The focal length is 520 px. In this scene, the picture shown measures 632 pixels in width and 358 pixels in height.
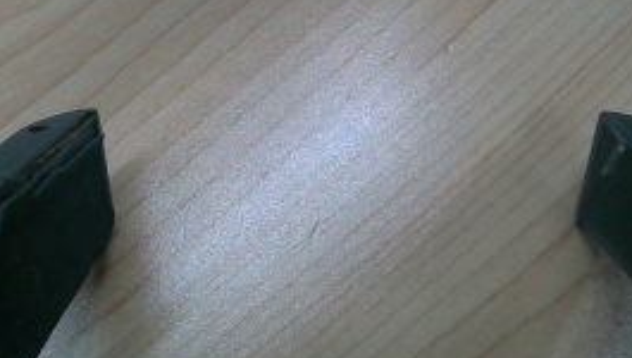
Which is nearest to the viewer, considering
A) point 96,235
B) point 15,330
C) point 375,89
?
point 15,330

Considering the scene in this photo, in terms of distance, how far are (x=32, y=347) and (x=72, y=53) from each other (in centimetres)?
6.8

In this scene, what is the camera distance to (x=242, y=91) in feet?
0.358

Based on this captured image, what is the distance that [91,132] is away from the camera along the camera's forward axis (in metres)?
0.080

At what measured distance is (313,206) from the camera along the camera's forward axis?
0.333ft

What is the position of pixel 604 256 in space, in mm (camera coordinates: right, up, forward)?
(55, -15, 100)

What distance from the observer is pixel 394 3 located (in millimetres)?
117

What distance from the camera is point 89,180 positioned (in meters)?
0.081

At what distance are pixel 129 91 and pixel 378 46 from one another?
0.179 feet

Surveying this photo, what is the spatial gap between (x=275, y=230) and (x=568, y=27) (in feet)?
0.266

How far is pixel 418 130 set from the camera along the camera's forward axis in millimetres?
107

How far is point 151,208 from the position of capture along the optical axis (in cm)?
10.0

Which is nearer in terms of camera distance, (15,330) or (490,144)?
(15,330)

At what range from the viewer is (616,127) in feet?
0.255

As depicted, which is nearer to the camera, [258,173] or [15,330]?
[15,330]

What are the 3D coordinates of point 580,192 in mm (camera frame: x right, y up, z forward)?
(49, -2, 97)

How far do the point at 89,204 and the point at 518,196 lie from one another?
0.079 metres

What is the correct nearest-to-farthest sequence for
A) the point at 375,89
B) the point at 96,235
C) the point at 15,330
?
the point at 15,330 < the point at 96,235 < the point at 375,89

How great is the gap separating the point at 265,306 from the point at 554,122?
2.76 inches

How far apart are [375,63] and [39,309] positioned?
0.078m

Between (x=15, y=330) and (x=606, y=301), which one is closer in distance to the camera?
(x=15, y=330)

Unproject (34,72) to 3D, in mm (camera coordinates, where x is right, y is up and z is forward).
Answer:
(-61, 23, 109)

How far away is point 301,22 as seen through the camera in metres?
0.115
